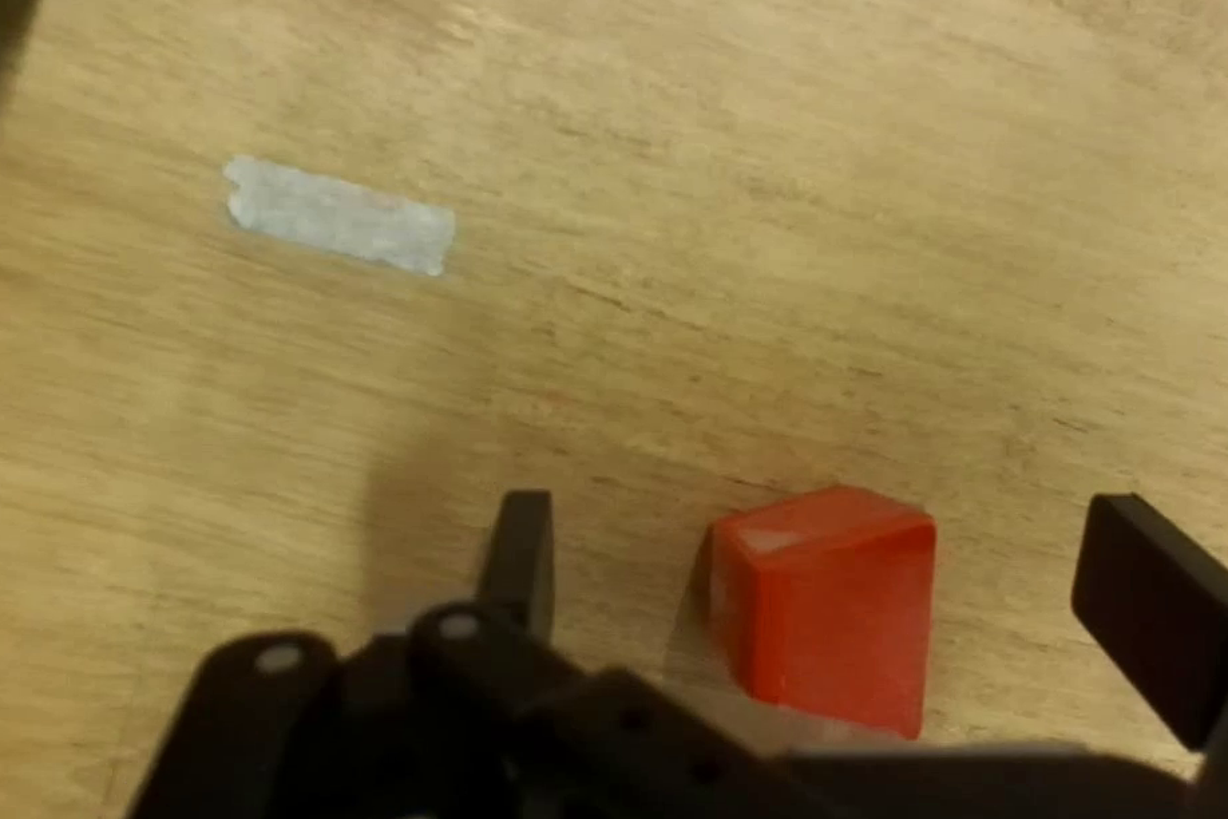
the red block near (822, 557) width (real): 1.6 in
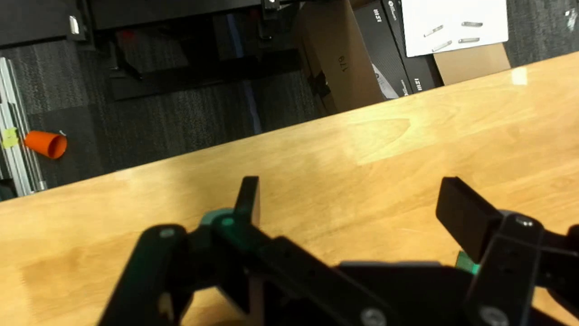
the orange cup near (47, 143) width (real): 2.7 in
